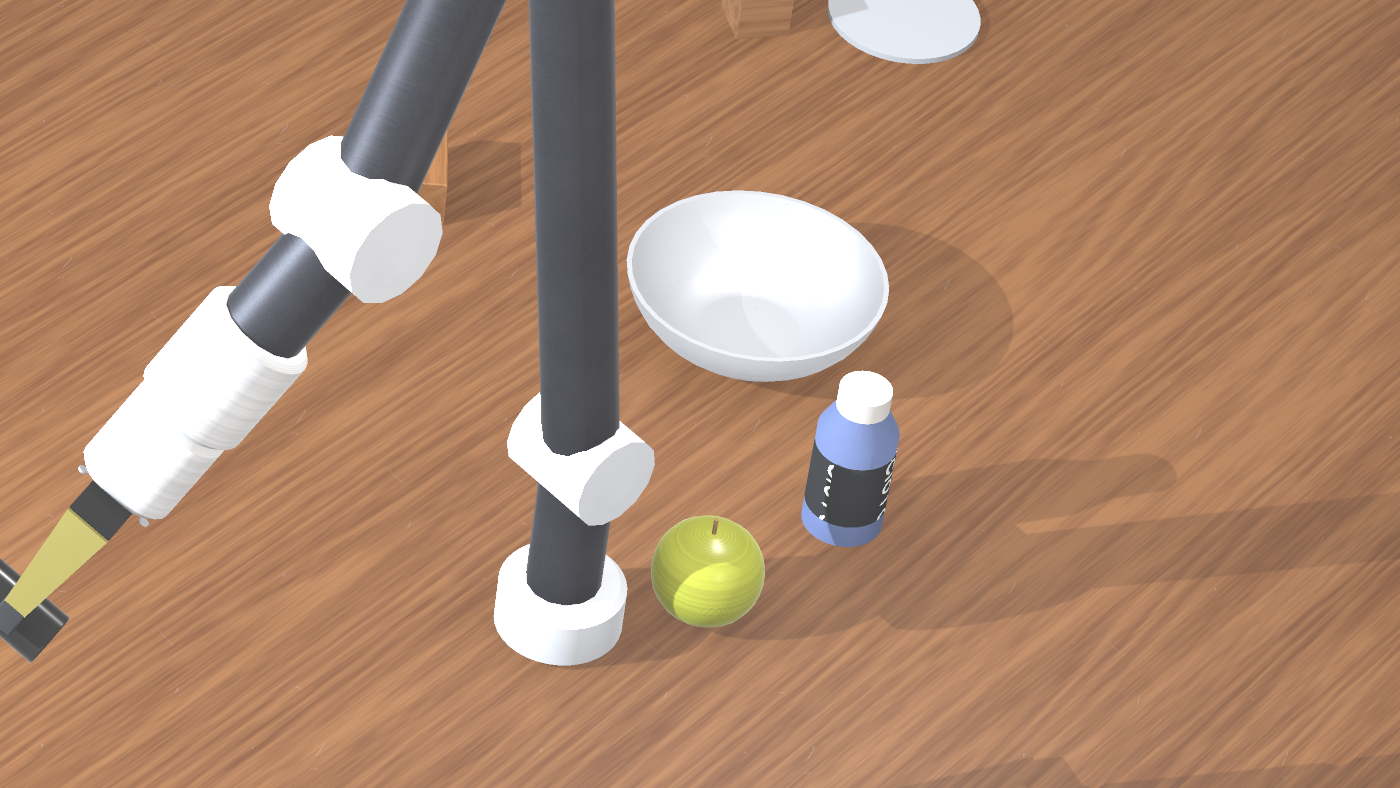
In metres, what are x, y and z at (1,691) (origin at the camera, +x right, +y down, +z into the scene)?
(-0.368, 0.157, 2.471)

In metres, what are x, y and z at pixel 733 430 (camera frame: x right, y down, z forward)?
(0.019, 0.021, 2.696)

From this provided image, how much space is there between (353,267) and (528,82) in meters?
0.852

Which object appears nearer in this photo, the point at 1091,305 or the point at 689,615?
the point at 689,615

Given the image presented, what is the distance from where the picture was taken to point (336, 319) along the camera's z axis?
2.728 meters

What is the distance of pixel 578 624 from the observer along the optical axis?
8.248 ft

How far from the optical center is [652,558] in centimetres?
256.0

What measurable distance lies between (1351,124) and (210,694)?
0.903 meters

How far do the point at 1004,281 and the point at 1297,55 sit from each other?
12.96 inches

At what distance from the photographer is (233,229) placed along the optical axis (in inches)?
109.38

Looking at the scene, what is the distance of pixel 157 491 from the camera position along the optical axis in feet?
7.057

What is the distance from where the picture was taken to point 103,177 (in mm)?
2800

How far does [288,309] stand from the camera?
2.110 metres

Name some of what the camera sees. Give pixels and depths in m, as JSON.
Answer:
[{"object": "bottle", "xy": [852, 463], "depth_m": 2.592}]

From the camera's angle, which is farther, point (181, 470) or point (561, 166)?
point (561, 166)

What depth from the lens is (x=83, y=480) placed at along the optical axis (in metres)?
2.600

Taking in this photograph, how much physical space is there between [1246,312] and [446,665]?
23.32 inches

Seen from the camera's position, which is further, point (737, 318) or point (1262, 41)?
point (1262, 41)
